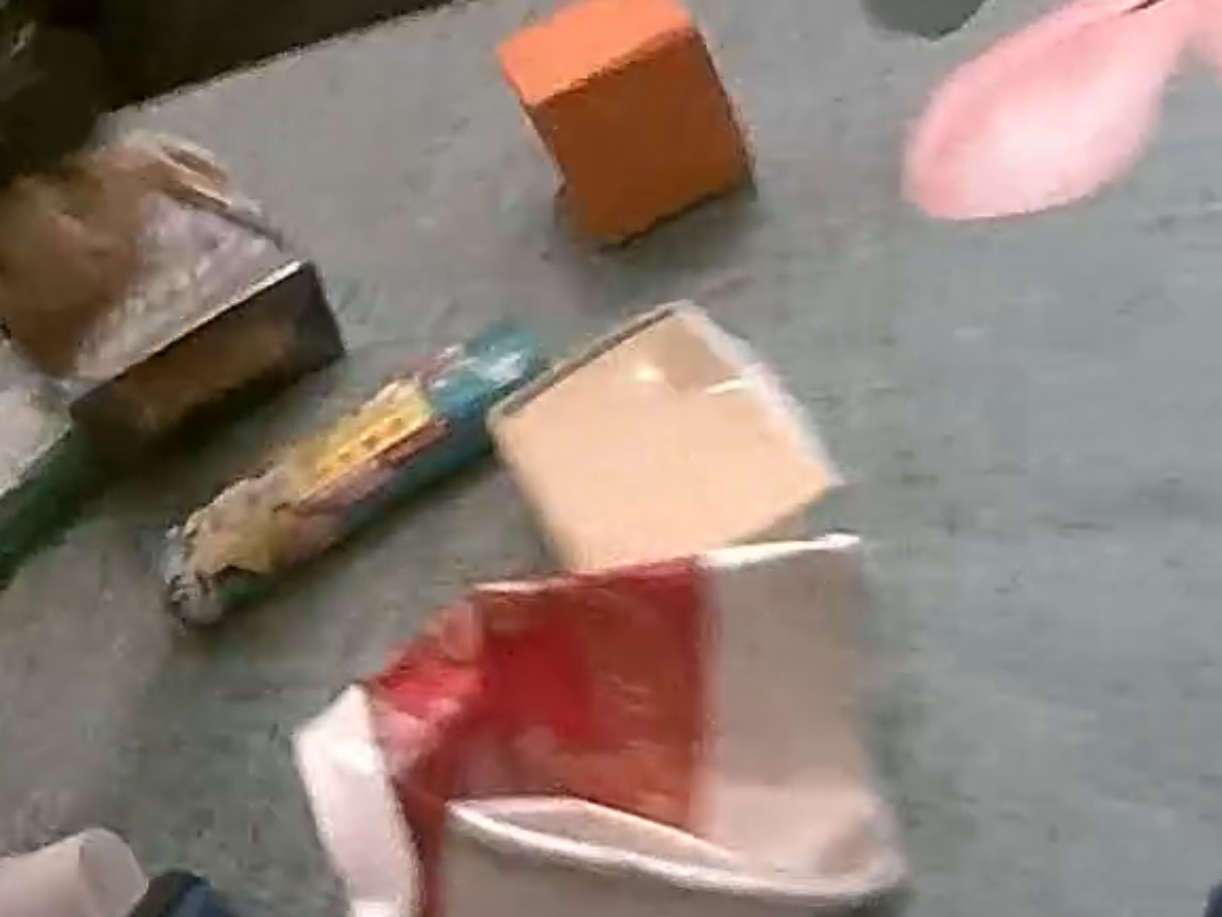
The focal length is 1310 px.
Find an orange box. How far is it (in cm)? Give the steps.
Pixel: (622, 92)
Edges: (547, 148), (713, 66)
Size in the image = sqrt((713 - 547)**2 + (148 - 66)**2) = 185 px
Real size ~ 3.4 cm
Distance from the camera = focal length * real size / size in the image = 1310 * 3.4 / 185 = 24.1 cm
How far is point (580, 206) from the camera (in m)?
0.24
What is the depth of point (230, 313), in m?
0.23
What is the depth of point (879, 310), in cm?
21.6
